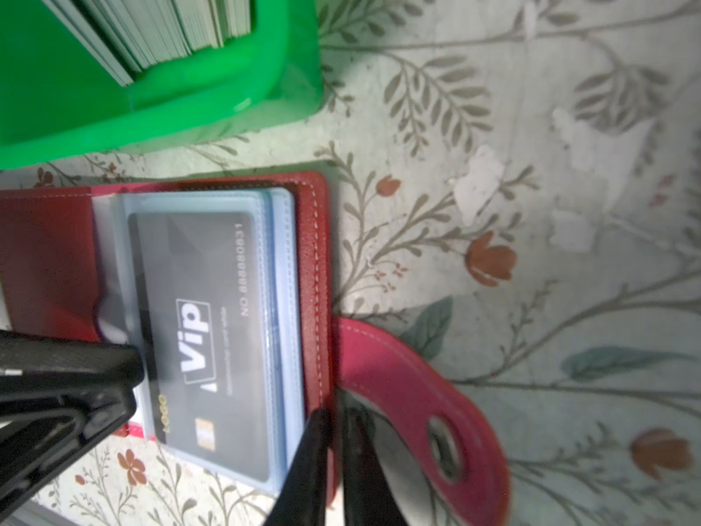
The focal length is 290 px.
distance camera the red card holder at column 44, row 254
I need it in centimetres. 12.3
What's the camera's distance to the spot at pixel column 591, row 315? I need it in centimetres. 7.4
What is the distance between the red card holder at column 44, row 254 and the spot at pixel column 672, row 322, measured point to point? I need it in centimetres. 21.4
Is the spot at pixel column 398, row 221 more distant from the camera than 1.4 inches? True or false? true
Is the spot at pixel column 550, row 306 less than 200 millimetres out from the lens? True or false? true
